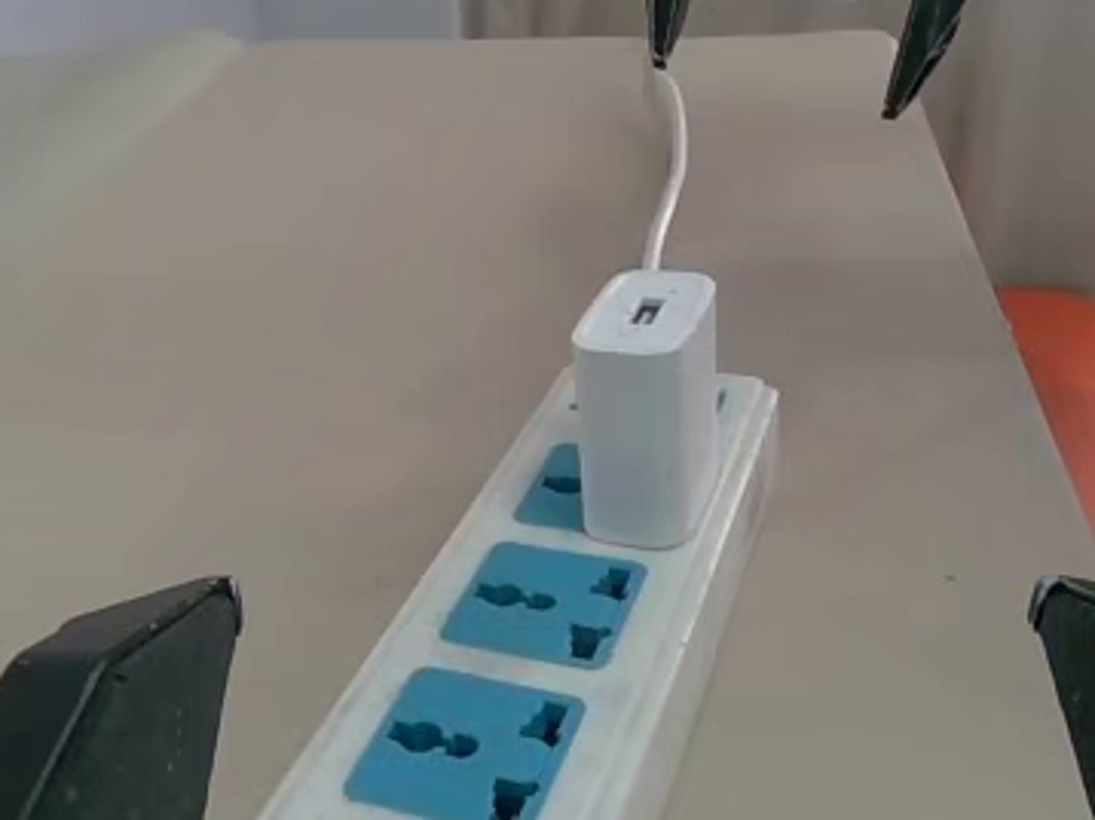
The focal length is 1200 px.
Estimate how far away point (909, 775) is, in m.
0.24
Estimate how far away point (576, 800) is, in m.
0.20
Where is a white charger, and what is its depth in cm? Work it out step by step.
Location: (643, 405)
Edges: (642, 270), (650, 545)
Size in the image = sqrt((650 - 642)**2 + (545 - 270)**2) = 275 px
Physical size ~ 5.8 cm
Distance = focal length * physical size / size in the image = 1200 * 5.8 / 275 = 25.3 cm
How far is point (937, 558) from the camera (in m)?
0.30
